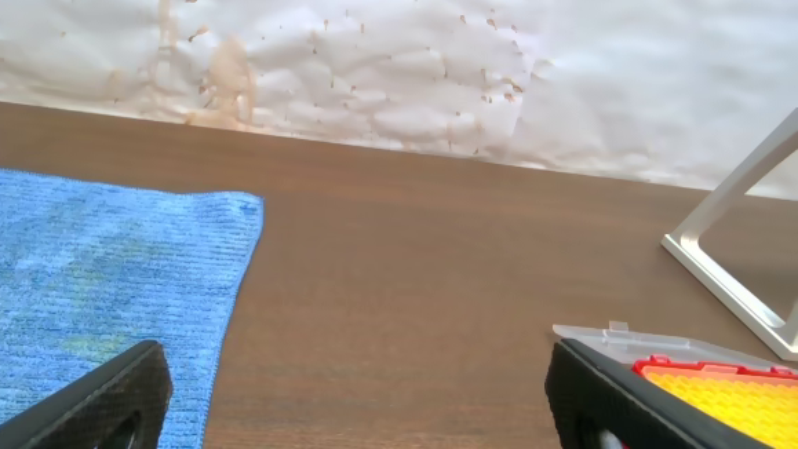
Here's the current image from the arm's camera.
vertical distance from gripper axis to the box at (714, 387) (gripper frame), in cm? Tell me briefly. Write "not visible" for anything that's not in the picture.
Target offset 13.3cm down.
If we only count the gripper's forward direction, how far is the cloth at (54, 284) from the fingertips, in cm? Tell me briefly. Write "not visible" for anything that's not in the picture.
Around 17.6cm to go.
